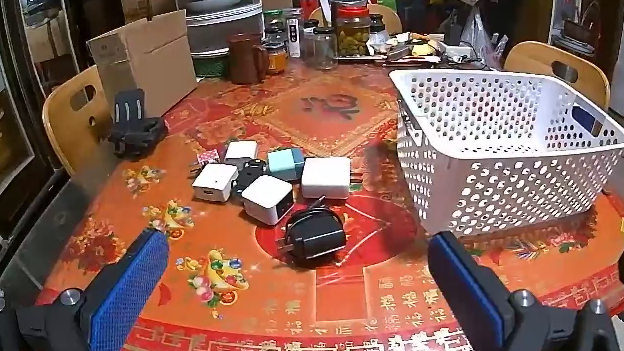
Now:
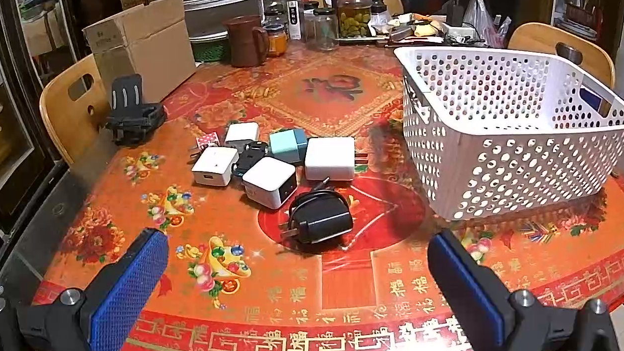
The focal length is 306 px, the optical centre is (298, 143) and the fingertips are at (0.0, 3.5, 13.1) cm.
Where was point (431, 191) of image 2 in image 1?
[422, 210]
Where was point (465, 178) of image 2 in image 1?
[454, 199]
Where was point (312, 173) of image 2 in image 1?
[308, 191]
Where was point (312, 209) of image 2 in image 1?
[308, 226]
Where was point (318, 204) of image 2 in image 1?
[313, 221]
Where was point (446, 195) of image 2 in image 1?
[436, 215]
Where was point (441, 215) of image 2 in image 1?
[432, 233]
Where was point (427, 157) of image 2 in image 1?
[418, 178]
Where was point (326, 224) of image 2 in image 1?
[321, 240]
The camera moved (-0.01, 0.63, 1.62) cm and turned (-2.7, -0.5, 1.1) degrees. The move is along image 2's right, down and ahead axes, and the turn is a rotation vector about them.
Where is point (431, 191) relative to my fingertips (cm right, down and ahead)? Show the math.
Same point in image 1: (422, 210)
Lens distortion: small
Without the rotation = (422, 210) rotated by (2.7, 0.5, -1.1) degrees = (425, 193)
Parallax in x = 425 − 431 = -6 px, too small to triangulate
Estimated depth ≈ 32.6 cm
Right of the camera ≈ 15.3 cm
Down from the camera ≈ 5.6 cm
From the fingertips = (right, down, depth) − fingertips = (15.3, 5.6, 32.6) − (0.0, 3.5, 13.1) = (15.3, 2.1, 19.5) cm
Would closing now pinch that exact spot? no
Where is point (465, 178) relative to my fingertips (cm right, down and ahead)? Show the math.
Same point in image 1: (454, 199)
Lens distortion: too large to triangulate
Estimated depth ≈ 27.1 cm
Right of the camera ≈ 16.7 cm
Down from the camera ≈ 3.5 cm
From the fingertips = (right, down, depth) − fingertips = (16.7, 3.5, 27.1) − (0.0, 3.5, 13.1) = (16.7, 0.0, 14.0) cm
Would closing now pinch that exact spot? no
